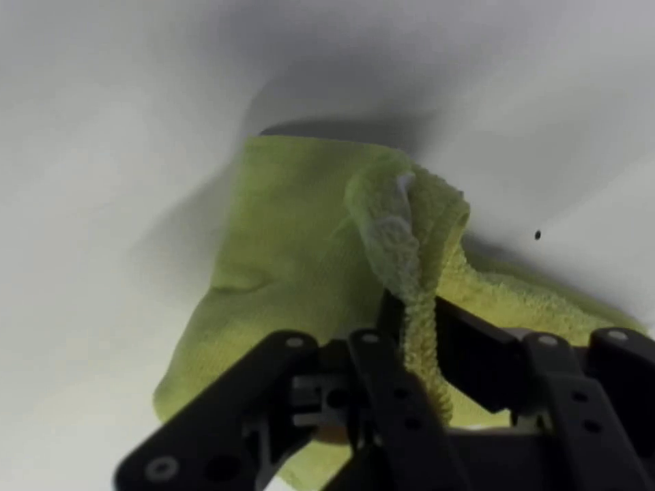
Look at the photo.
Prompt: Which of point (425, 203) and the lime towel seen at (294, 272) is at the front, depth-wise?
Response: point (425, 203)

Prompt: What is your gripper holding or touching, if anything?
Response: A yellow-green cloth

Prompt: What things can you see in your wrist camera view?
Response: A cloth, gripper fingers, a white surface and a small dark speck

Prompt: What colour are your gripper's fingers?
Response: Black

